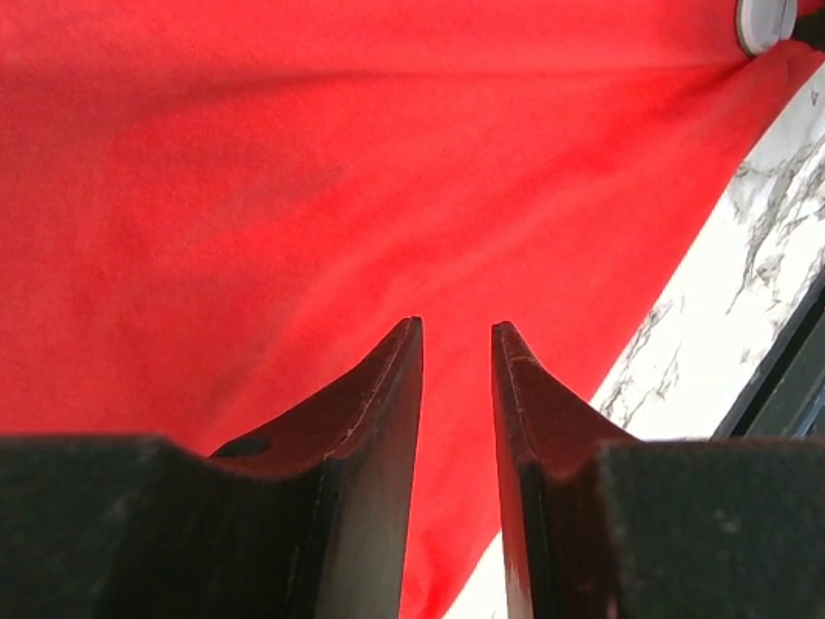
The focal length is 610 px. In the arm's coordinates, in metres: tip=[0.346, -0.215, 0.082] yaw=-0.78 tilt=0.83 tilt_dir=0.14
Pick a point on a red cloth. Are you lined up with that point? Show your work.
Red cloth: pixel (297, 115)
Spot straight below the gripper: (361, 278)
Offset right in the image ≈ -0.020 m
Offset up in the image ≈ 0.052 m
Image right, in the arm's axes = (cos(yaw), sin(yaw)) = (cos(-0.78), sin(-0.78)) = (0.711, -0.703)
Image up, in the arm's axes = (-sin(yaw), cos(yaw)) = (0.703, 0.711)
Move = offset right × image right + offset up × image up = -0.020 × (0.711, -0.703) + 0.052 × (0.703, 0.711) = (0.022, 0.051) m
Goal = tip + move = (0.346, -0.215) + (0.022, 0.051) = (0.368, -0.164) m
Distance to move = √(0.022² + 0.051²) = 0.056 m
Lined up (within 0.02 m)? 0.056 ≥ 0.02, so no
